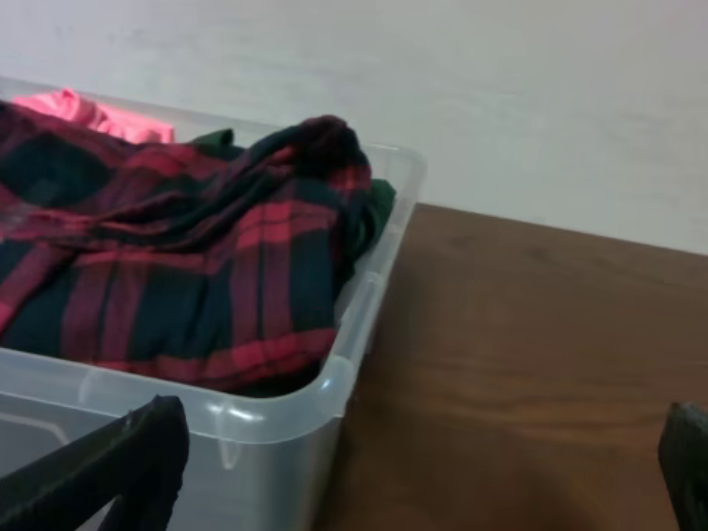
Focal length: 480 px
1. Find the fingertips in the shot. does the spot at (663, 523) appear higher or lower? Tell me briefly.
The spot at (663, 523) is lower in the shot.
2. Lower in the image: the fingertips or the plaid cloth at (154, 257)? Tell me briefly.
In the image, the fingertips appear lower than the plaid cloth at (154, 257).
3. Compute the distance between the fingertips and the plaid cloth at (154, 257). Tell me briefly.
Something like 0.190 meters.
